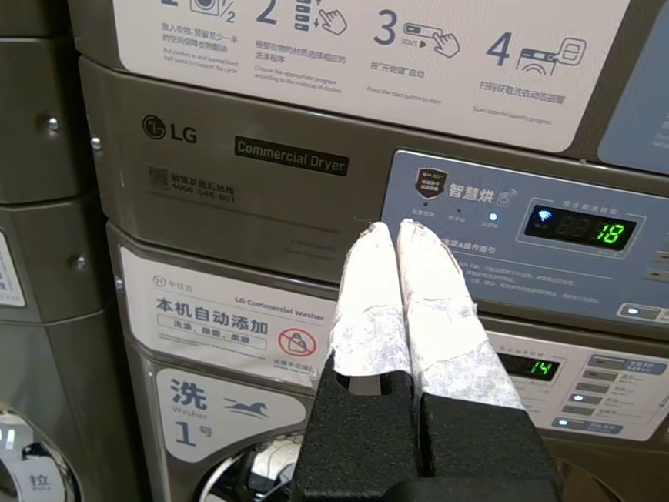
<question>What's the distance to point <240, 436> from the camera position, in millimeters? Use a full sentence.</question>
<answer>The estimated depth of point <240, 436> from the camera is 508 mm.</answer>
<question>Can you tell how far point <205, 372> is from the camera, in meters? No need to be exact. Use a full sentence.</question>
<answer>Along the camera's viewing axis, point <205, 372> is 0.47 m out.</answer>
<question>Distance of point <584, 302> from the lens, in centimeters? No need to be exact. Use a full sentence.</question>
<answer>Looking through the camera, point <584, 302> is about 36 cm away.</answer>
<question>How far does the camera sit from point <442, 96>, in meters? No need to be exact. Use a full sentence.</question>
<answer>Point <442, 96> is at a depth of 0.29 m.</answer>
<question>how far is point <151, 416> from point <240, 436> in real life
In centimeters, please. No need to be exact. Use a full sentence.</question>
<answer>Point <240, 436> and point <151, 416> sit about 10 cm from each other.</answer>
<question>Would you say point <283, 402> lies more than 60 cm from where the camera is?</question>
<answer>No</answer>
